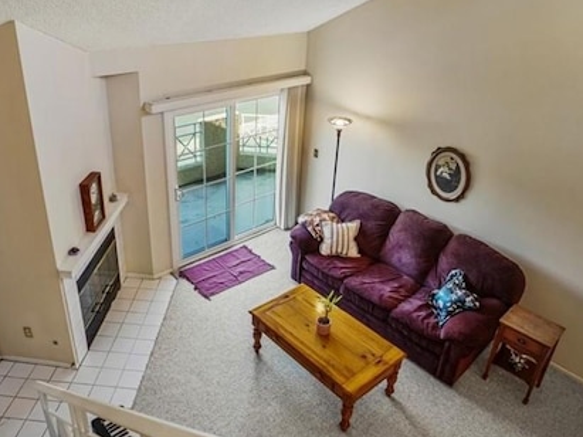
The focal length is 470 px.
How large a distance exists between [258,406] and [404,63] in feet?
10.8

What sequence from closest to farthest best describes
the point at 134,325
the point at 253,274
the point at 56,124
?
the point at 56,124 → the point at 134,325 → the point at 253,274

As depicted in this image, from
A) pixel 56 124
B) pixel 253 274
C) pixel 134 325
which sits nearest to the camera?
pixel 56 124

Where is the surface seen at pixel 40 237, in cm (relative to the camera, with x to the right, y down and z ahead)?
(-180, 14, 325)

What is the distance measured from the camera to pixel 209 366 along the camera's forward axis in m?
3.89

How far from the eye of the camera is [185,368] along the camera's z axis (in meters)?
3.85

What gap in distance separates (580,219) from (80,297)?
3.96 meters

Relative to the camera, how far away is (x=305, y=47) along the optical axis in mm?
5242

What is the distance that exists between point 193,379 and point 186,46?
2873mm

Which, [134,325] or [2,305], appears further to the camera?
[134,325]

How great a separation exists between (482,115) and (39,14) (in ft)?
11.2

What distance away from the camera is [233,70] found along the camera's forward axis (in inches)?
181

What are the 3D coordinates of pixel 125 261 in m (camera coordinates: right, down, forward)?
(-1.75, 0.45, 4.85)

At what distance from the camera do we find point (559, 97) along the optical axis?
3.61 metres

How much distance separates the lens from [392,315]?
4.08 meters

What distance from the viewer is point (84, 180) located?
12.2 feet

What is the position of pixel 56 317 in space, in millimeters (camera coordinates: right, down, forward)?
(-1825, 760, 3550)

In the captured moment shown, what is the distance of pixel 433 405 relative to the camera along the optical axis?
3720 mm

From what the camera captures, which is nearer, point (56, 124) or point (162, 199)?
point (56, 124)

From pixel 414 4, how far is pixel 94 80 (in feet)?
9.50

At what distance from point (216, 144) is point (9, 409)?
294 centimetres

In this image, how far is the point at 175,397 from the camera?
3580mm

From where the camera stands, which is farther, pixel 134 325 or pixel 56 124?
pixel 134 325
